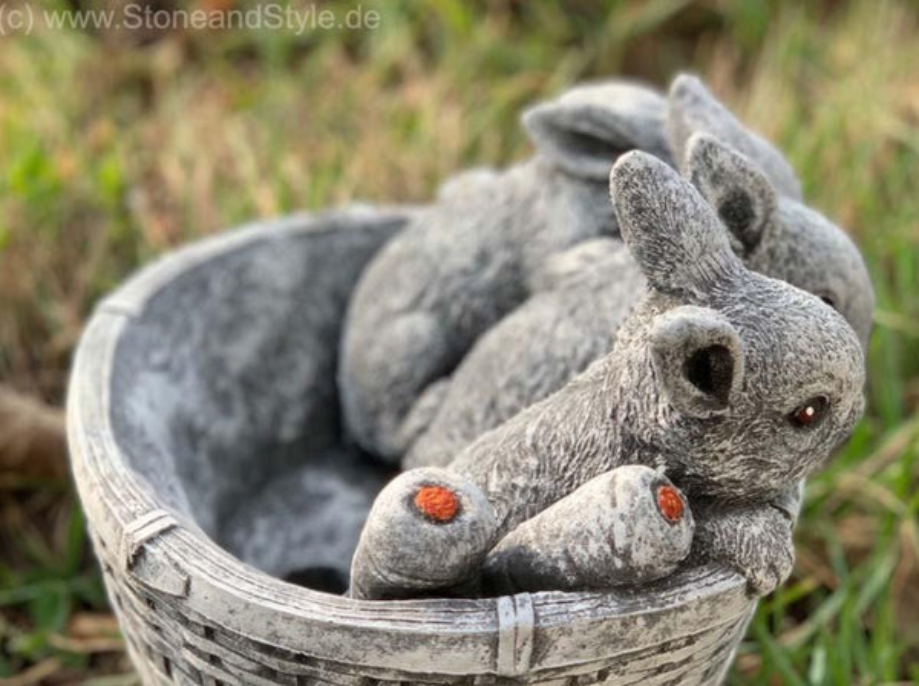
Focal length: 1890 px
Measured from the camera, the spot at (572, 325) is 70cm away.
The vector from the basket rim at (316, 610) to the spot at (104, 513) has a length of 9cm.
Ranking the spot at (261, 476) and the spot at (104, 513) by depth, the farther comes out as the spot at (261, 476).
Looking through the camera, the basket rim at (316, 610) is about 58cm away.
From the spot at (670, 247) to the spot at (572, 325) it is 12cm.
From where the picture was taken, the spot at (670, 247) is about 58cm away.
